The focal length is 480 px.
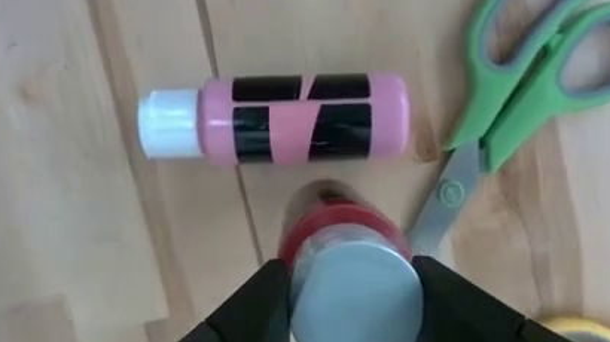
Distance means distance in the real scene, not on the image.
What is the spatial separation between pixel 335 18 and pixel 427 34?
40mm

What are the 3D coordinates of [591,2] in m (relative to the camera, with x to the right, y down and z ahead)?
(0.122, -0.072, 0.208)

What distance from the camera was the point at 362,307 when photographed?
94mm

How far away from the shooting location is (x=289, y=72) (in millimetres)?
208

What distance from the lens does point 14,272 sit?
213 millimetres

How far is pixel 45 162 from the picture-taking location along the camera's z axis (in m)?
0.21

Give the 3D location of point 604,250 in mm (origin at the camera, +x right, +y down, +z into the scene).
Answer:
(140, 37, 219)

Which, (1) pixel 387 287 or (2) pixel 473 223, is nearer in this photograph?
(1) pixel 387 287

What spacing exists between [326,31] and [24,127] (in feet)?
0.44

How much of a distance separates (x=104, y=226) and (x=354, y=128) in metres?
0.12

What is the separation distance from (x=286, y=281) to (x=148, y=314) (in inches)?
5.84

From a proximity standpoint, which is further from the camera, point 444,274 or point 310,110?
point 310,110

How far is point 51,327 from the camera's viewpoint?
21.6 centimetres

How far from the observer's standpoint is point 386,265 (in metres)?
0.09

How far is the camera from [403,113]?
0.595ft

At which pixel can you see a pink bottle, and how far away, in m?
(289, 116), 0.178 m

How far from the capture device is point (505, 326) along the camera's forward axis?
0.07 metres

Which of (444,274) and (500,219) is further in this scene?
(500,219)
